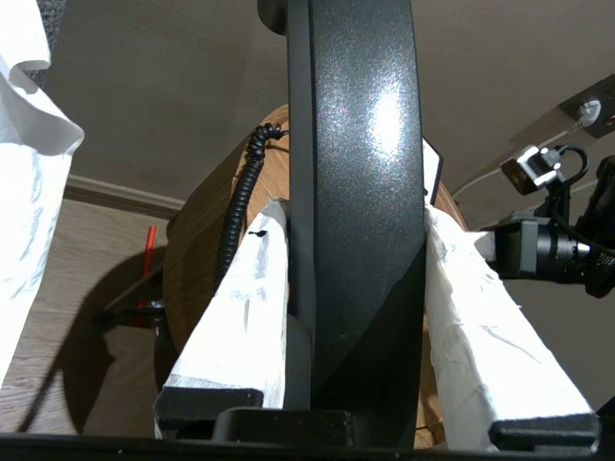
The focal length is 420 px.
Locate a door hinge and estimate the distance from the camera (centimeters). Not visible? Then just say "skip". skip
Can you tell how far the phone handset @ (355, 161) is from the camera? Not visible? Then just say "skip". About 9.3 cm from the camera.
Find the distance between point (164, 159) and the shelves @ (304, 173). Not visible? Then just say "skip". skip
